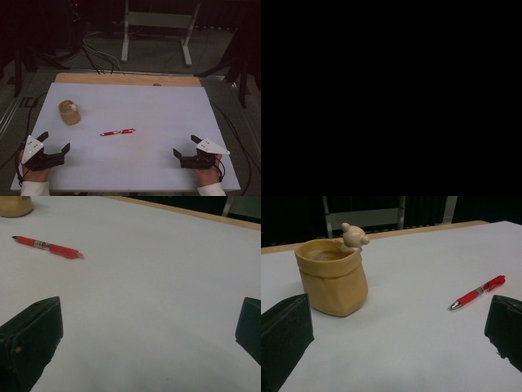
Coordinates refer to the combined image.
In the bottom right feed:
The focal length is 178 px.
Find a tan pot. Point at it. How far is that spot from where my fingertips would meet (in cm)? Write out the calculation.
Where the fingertips would meet: pixel (396, 305), depth ≈ 11.4 cm
Tan pot: pixel (330, 279), depth ≈ 19.6 cm
Ahead = object depth - fingertip depth = 19.6 - 11.4 = 8.2 cm
Right of the fingertips ≈ -6.6 cm
Down from the fingertips ≈ -2.4 cm
Straight-line distance = √(ahead² + right² + down²) = √(8.2² + (-6.6)² + (-2.4)²) = 10.8 cm
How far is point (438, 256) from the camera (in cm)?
38.4
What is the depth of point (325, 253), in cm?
25.0
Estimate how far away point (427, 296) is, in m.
0.271
